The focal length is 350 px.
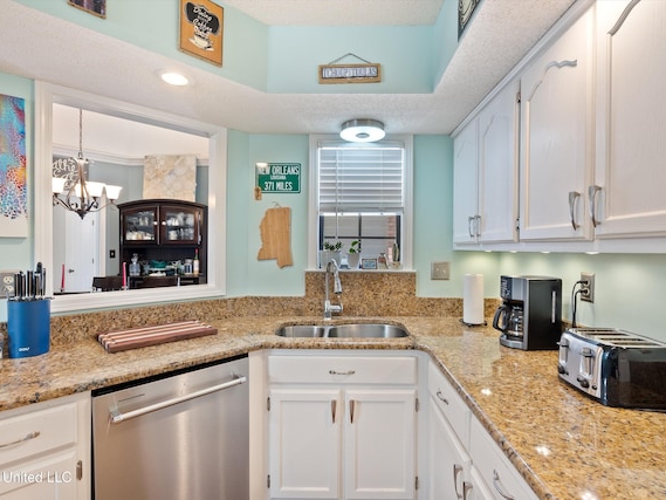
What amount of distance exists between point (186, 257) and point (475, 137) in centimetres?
416

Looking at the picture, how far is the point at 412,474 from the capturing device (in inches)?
66.9

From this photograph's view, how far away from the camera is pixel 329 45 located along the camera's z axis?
1.71 meters

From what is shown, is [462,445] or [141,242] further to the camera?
[141,242]

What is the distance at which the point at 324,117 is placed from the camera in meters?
2.01

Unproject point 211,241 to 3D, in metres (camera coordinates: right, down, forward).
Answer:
(-0.77, -0.05, 2.24)

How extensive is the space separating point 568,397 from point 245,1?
1.98 metres

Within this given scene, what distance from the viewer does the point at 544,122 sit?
4.00 feet

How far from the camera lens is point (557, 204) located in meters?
1.14

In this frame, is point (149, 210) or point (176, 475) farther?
point (149, 210)

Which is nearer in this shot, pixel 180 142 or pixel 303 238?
pixel 303 238

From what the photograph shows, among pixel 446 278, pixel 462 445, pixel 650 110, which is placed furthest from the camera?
pixel 446 278

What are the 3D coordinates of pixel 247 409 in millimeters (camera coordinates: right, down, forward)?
(-405, 758, 1668)

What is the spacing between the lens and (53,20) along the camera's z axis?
3.89 ft

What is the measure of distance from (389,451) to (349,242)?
1.27 m

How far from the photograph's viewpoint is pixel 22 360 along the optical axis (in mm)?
1432

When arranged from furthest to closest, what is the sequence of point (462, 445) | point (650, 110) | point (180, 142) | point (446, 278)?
point (180, 142) → point (446, 278) → point (462, 445) → point (650, 110)

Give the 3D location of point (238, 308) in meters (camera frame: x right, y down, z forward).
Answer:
(-0.61, 0.38, 2.28)

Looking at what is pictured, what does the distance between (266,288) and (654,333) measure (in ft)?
6.39

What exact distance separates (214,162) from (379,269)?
1263mm

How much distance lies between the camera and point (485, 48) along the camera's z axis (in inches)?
50.9

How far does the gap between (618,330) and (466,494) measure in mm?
753

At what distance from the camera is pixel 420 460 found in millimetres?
1691
